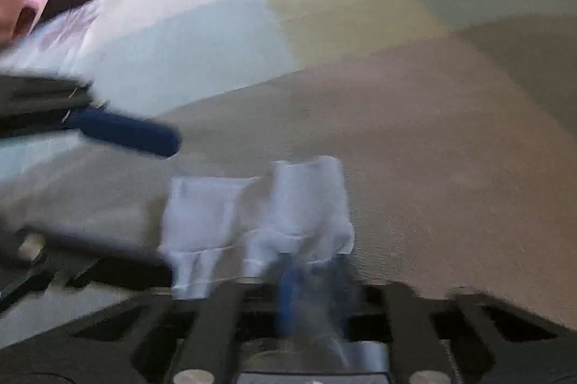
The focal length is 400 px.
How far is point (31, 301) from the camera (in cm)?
17.7
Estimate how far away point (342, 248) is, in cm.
17.3
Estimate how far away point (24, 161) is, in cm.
27.0
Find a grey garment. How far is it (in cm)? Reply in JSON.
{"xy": [224, 228], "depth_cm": 17.6}
